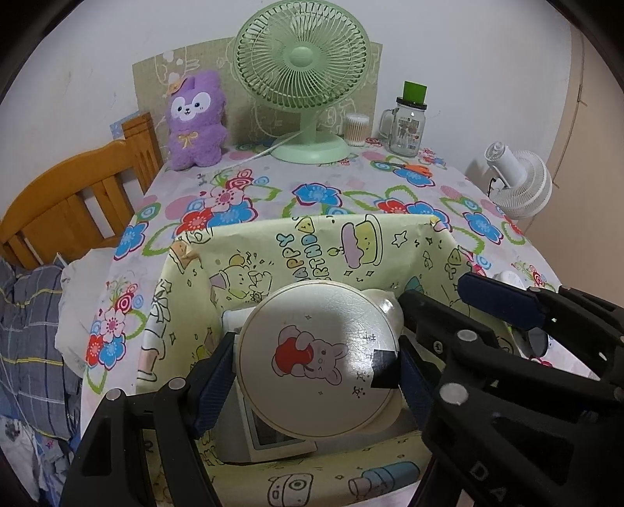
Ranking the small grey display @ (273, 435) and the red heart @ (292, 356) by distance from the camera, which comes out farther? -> the small grey display
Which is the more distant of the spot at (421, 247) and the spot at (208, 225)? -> the spot at (208, 225)
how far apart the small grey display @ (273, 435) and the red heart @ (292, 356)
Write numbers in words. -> eight centimetres
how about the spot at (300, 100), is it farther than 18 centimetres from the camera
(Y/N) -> Y
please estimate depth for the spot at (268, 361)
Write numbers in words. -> ten centimetres
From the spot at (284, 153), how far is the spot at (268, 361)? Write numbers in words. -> forty-four centimetres
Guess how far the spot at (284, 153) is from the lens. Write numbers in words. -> forty-four centimetres
